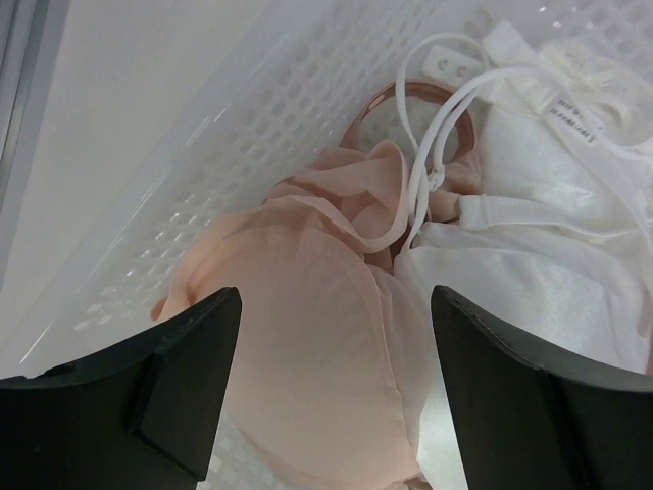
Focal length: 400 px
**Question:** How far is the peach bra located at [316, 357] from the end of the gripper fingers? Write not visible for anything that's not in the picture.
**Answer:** 3.8 cm

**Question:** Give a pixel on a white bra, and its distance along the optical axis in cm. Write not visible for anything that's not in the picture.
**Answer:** [531, 235], 19.3 cm

